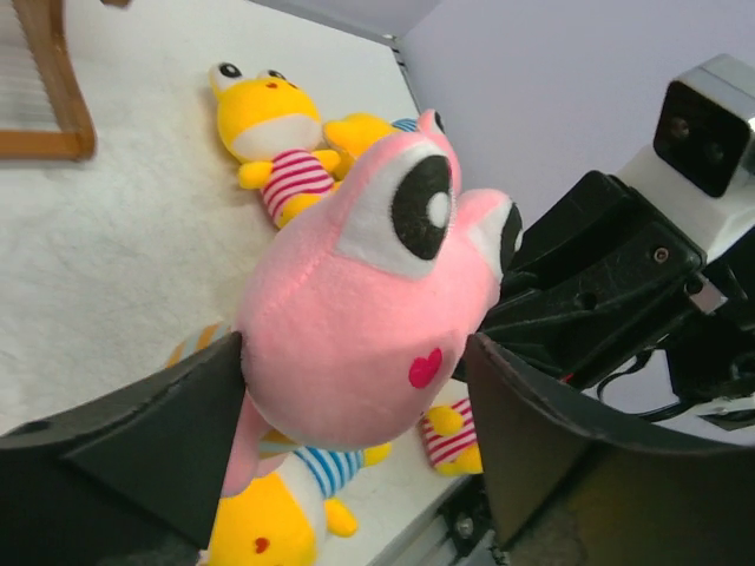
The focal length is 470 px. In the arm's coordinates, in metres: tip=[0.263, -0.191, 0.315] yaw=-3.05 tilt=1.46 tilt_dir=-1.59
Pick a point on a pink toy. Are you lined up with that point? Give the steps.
Pink toy: at (368, 295)
Where the gripper would land, going straight down: (359, 341)
Offset right in the image: about -0.013 m
Offset up in the image: about 0.003 m
Image right, in the arm's axes = (cos(yaw), sin(yaw)) = (cos(-3.05), sin(-3.05)) = (-0.996, -0.091)
Image up, in the arm's axes = (-sin(yaw), cos(yaw)) = (0.091, -0.996)
Move = offset right * image right + offset up * image up = -0.013 * (-0.996, -0.091) + 0.003 * (0.091, -0.996) = (0.013, -0.002) m
New position = tip + move = (0.263, -0.191) + (0.013, -0.002) = (0.276, -0.193) m
Distance to move = sqrt(0.013^2 + (-0.002)^2) = 0.013 m
Lined up (within 0.02 m)? 0.013 < 0.02, so yes
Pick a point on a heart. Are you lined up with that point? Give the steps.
Heart: at (422, 370)
Where the gripper would land, going straight down: (359, 341)
Offset right in the image: about 0.014 m
Offset up in the image: about -0.010 m
Image right, in the arm's axes = (cos(yaw), sin(yaw)) = (cos(-3.05), sin(-3.05)) = (-0.996, -0.091)
Image up, in the arm's axes = (-sin(yaw), cos(yaw)) = (0.091, -0.996)
Move = offset right * image right + offset up * image up = 0.014 * (-0.996, -0.091) + (-0.010) * (0.091, -0.996) = (-0.015, 0.009) m
New position = tip + move = (0.263, -0.191) + (-0.015, 0.009) = (0.248, -0.182) m
Distance to move = sqrt((-0.015)^2 + 0.009^2) = 0.017 m
Lined up (within 0.02 m)? 0.017 < 0.02, so yes
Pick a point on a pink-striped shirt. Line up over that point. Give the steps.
Pink-striped shirt: at (300, 173)
Where the gripper would land, going straight down: (359, 341)
Offset right in the image: about 0.093 m, after correcting for the viewing angle (in raw pixels, the point is left of the landing spot)
Offset up in the image: about 0.289 m
Image right, in the arm's axes = (cos(yaw), sin(yaw)) = (cos(-3.05), sin(-3.05)) = (-0.996, -0.091)
Image up, in the arm's axes = (-sin(yaw), cos(yaw)) = (0.091, -0.996)
Move = offset right * image right + offset up * image up = 0.093 * (-0.996, -0.091) + 0.289 * (0.091, -0.996) = (-0.066, -0.296) m
New position = tip + move = (0.263, -0.191) + (-0.066, -0.296) = (0.197, -0.487) m
Distance to move = sqrt((-0.066)^2 + (-0.296)^2) = 0.303 m
Lined up before moving (within 0.02 m)? 0.303 >= 0.02, so no
